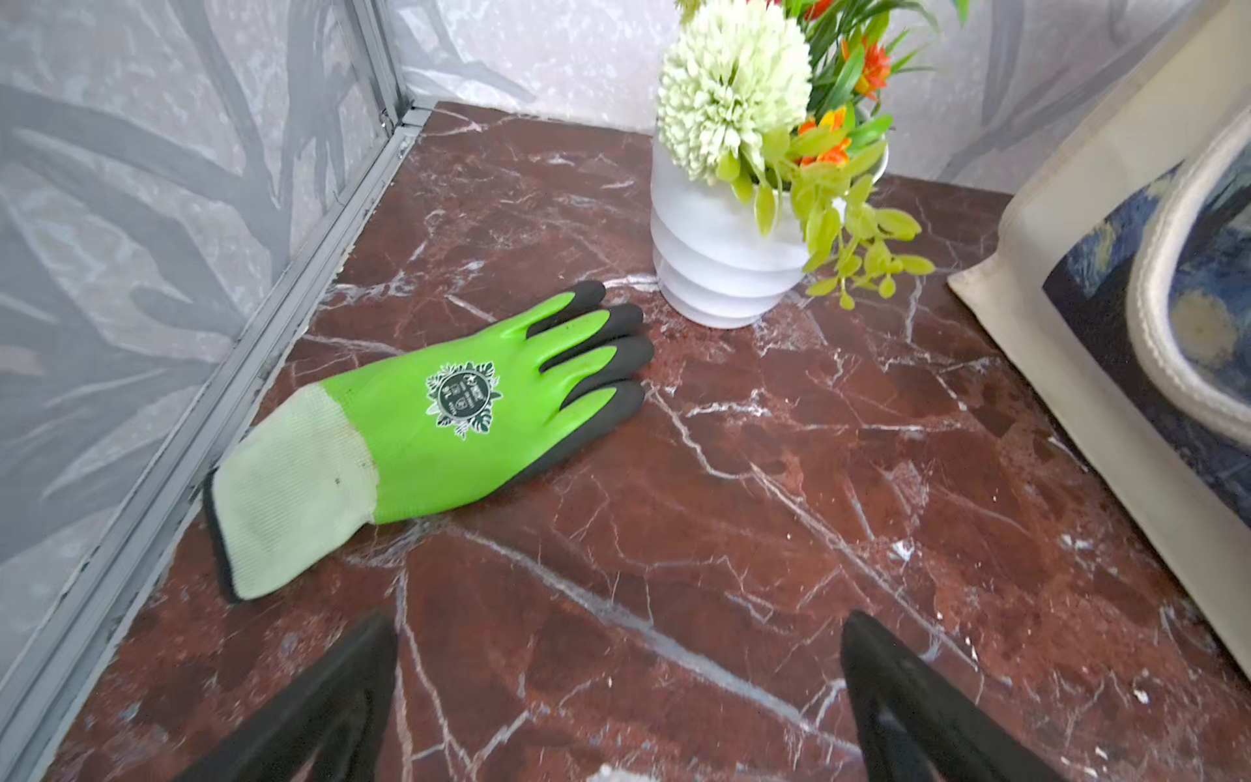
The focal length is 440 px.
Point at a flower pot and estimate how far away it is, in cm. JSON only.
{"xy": [727, 270], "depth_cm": 25.5}
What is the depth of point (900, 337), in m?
0.33
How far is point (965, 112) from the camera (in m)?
0.43
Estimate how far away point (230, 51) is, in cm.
29.5
